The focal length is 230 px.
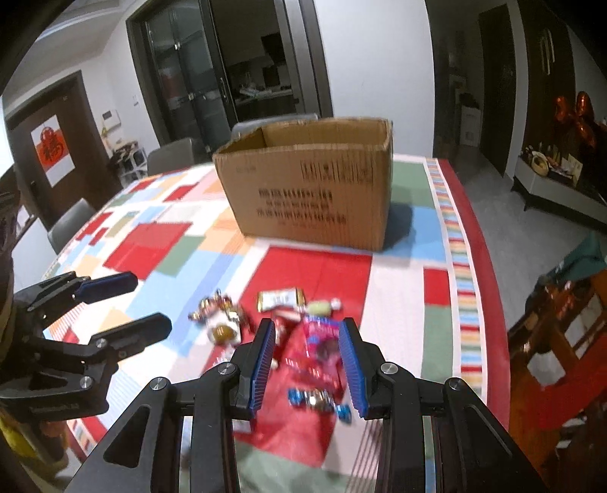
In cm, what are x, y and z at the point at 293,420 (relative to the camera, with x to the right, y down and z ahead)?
(-1.3, 14.9, 18.2)

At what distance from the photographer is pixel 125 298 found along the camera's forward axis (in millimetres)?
332

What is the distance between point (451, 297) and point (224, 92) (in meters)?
1.78

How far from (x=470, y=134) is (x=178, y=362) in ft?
12.11

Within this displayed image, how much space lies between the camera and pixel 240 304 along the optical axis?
29.1 centimetres

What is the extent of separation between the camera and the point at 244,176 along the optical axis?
0.29 meters

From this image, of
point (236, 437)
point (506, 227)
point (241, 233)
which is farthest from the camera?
point (506, 227)

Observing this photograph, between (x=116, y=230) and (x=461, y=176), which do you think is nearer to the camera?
(x=116, y=230)

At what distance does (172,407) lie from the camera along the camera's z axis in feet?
0.20

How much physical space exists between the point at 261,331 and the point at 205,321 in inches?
8.25

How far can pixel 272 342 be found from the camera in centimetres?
11.0

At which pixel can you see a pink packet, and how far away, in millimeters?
[321, 335], 219 millimeters

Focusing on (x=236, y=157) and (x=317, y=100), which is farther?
(x=317, y=100)

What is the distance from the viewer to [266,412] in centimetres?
19.0

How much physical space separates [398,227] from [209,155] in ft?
6.29

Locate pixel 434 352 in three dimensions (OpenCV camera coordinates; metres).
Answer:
(0.131, 0.094, 0.203)

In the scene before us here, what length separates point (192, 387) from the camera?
0.224ft

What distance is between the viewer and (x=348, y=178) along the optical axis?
0.24 m
